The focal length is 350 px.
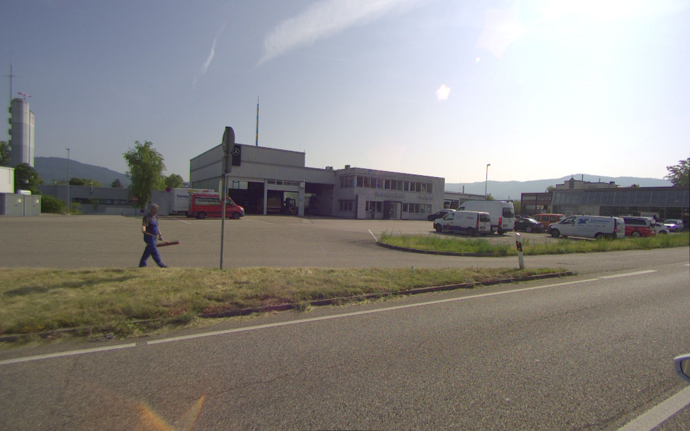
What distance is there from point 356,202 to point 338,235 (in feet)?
87.2

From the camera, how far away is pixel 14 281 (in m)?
5.83

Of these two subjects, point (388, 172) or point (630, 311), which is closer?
point (630, 311)

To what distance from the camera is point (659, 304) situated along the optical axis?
6.41 metres

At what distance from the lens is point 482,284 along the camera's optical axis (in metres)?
8.14

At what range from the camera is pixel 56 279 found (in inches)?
235

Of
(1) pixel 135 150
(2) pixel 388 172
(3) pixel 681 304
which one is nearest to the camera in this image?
(3) pixel 681 304

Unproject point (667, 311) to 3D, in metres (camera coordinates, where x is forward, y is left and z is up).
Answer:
(5.98, -5.42, -1.51)

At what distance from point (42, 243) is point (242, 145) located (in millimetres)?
33039

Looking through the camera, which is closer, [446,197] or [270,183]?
[270,183]

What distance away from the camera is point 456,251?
15.1 meters

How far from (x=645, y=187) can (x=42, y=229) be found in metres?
76.0

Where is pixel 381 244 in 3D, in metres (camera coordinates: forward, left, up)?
(17.07, -1.63, -1.23)

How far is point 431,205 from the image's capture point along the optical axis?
55.6 metres

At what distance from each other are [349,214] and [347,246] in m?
32.1

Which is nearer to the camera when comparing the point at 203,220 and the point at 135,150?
the point at 203,220

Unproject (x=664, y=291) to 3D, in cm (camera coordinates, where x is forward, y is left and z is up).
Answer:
(764, -684, -153)

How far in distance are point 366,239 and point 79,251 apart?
12.2 m

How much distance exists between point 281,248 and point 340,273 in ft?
22.7

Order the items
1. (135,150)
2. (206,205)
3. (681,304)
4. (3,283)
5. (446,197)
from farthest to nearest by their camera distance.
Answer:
(135,150), (446,197), (206,205), (681,304), (3,283)

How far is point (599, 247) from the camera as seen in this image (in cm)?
1956

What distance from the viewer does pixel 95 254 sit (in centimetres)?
1061

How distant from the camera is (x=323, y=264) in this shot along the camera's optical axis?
9322 millimetres
